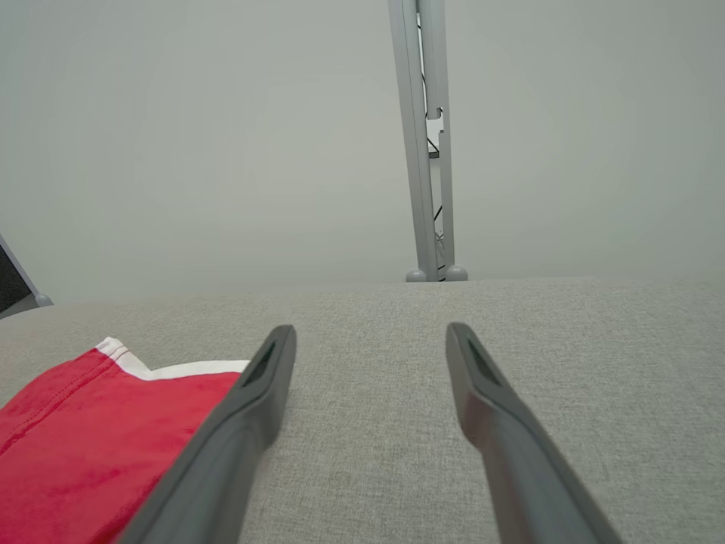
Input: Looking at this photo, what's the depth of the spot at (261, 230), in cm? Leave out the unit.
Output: 71.7
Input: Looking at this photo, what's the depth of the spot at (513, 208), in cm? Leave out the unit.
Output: 60.6
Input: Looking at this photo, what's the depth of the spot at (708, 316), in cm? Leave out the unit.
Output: 26.7
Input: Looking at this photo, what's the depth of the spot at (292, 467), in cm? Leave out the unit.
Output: 19.8
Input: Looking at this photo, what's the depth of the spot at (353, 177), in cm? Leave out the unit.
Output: 63.7
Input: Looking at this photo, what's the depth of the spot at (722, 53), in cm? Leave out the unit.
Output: 46.0
